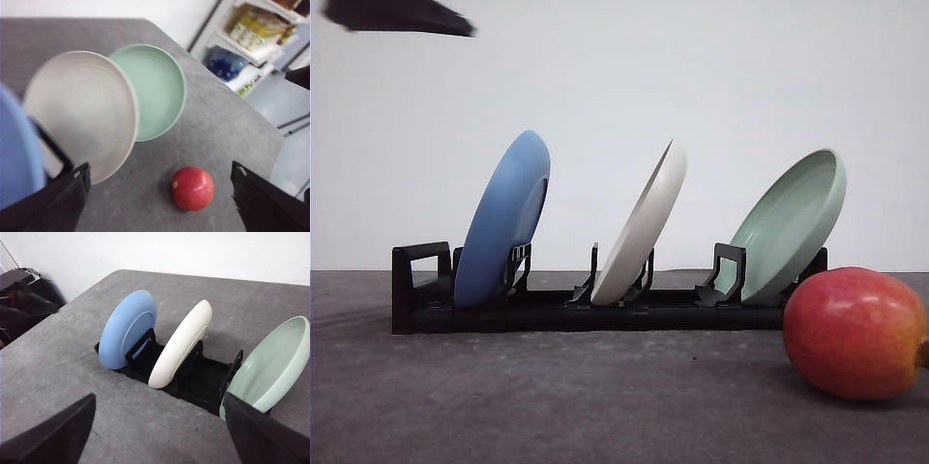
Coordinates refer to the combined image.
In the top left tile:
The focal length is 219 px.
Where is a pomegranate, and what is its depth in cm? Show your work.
Location: (192, 188)
Endpoints: (192, 166), (192, 210)
Apparent span = 210 - 166 = 44 px
Actual span: about 7.8 cm
Depth = focal length * actual span / apparent span = 219 * 7.8 / 44 = 38.8 cm
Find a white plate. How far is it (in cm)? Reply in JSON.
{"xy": [82, 113], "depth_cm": 36.7}
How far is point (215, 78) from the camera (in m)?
0.92
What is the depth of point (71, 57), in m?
0.35
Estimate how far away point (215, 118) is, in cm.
71.2
